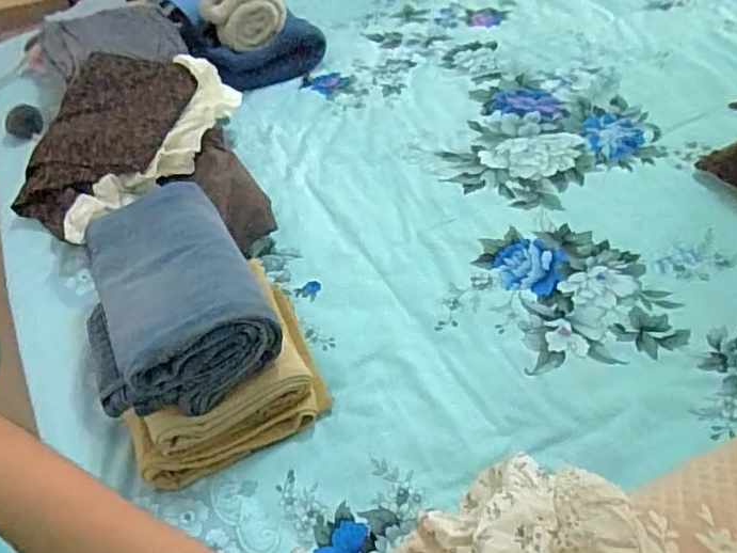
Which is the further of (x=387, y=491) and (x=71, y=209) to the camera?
(x=71, y=209)

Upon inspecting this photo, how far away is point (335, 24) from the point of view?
1.503 meters

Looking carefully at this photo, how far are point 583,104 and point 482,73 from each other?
23.0 centimetres

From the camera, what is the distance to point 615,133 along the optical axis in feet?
3.691

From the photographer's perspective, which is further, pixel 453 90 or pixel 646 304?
pixel 453 90

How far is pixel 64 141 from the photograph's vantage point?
101.4cm

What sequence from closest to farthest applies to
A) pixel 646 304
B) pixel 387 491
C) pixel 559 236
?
pixel 387 491
pixel 646 304
pixel 559 236

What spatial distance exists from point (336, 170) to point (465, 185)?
234mm

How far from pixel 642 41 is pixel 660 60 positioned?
79mm

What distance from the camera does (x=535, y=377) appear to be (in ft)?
2.584

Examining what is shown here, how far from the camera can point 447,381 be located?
78.6 cm

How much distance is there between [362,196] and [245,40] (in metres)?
0.493

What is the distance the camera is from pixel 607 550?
0.361 m

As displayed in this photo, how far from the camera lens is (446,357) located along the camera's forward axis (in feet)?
2.677

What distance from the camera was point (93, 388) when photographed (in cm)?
80.8

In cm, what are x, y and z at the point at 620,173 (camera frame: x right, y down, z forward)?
(43.1, -17.6, 105.7)

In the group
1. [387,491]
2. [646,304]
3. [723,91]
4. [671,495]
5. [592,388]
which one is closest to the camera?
[671,495]

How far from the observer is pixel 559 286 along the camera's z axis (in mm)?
879

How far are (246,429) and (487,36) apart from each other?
3.471ft

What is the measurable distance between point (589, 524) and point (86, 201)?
0.839 meters

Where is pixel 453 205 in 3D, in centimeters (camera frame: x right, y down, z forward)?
(14.2, -11.8, 102.4)

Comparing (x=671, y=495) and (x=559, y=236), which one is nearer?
(x=671, y=495)

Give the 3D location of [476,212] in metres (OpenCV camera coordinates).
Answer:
(0.176, -0.103, 1.004)
